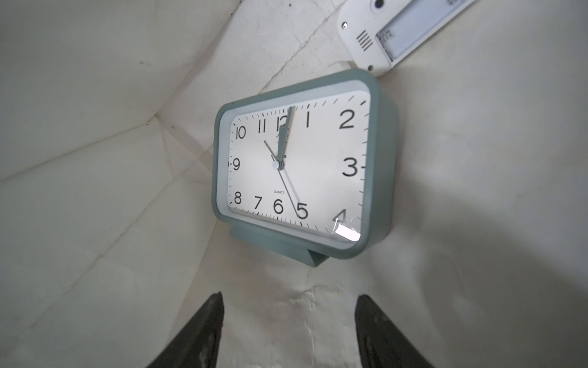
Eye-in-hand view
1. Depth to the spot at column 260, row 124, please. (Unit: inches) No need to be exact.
6 in
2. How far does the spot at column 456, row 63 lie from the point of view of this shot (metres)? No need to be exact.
0.11 m
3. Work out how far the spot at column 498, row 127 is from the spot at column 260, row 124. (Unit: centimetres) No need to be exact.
13 cm
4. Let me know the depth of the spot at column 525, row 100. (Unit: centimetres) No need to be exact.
9 cm
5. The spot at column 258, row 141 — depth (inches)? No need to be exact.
6 in
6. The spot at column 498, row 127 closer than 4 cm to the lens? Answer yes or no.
No
